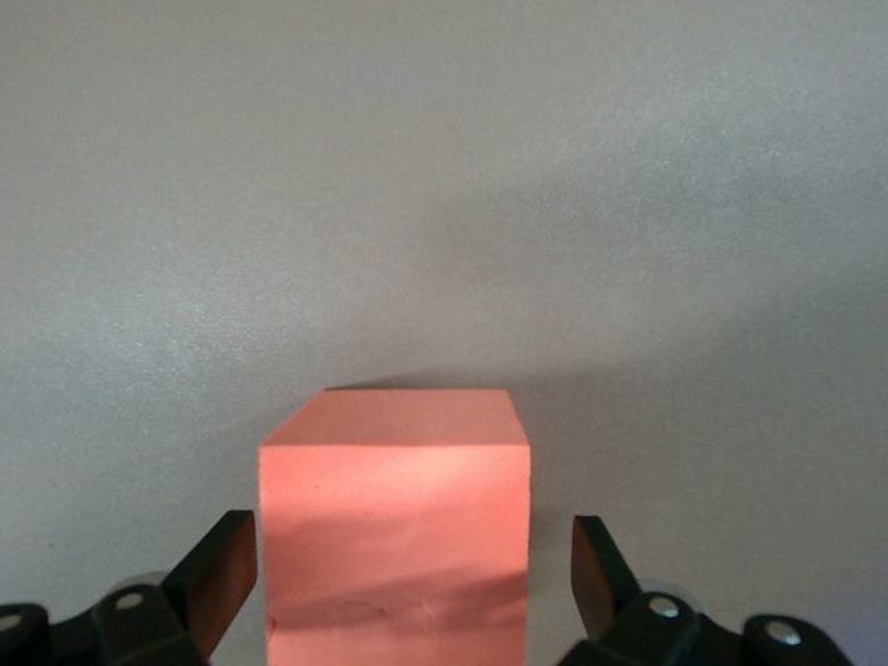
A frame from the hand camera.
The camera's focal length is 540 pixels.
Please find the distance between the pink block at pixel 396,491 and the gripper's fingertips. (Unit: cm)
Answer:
5.1
